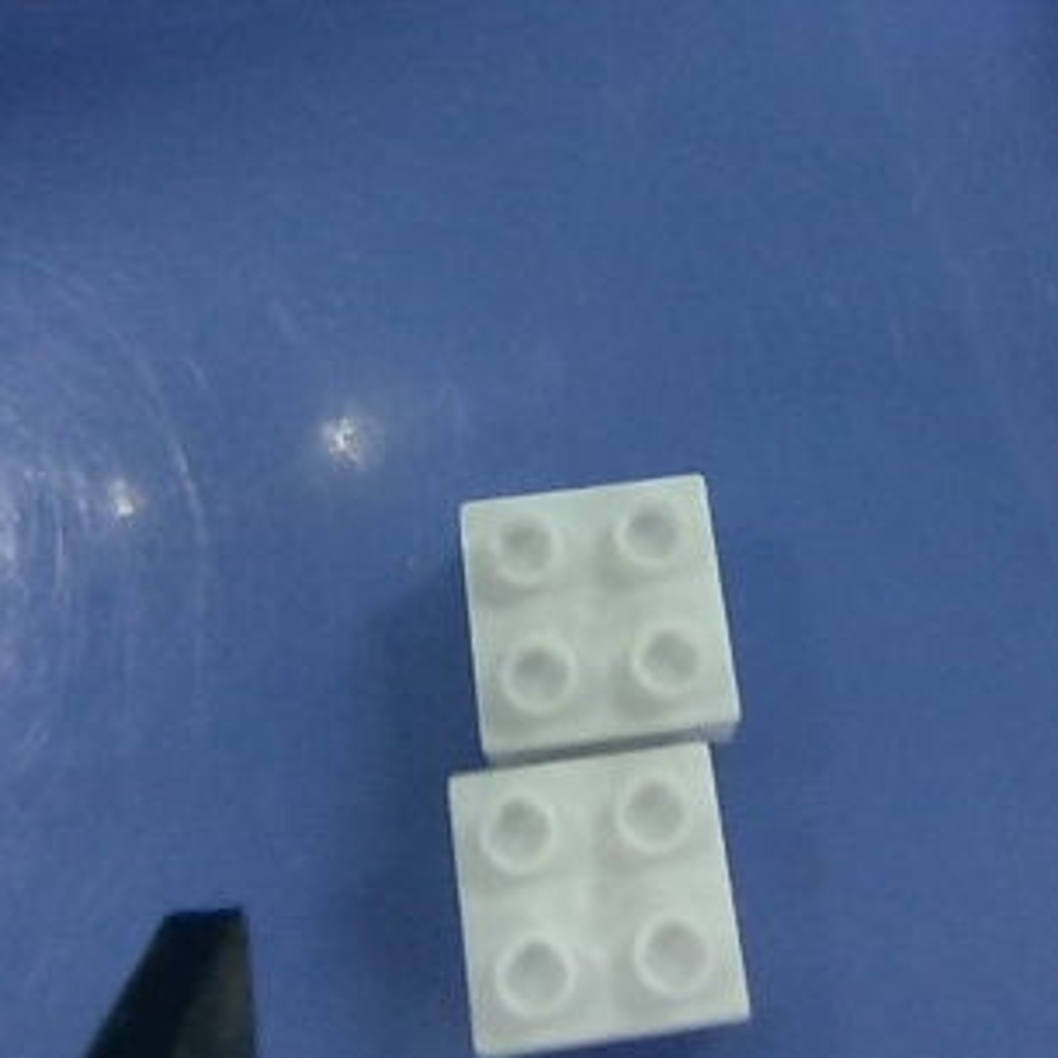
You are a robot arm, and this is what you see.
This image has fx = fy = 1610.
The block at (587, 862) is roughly 31 millimeters across.
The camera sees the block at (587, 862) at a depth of 190 millimeters.
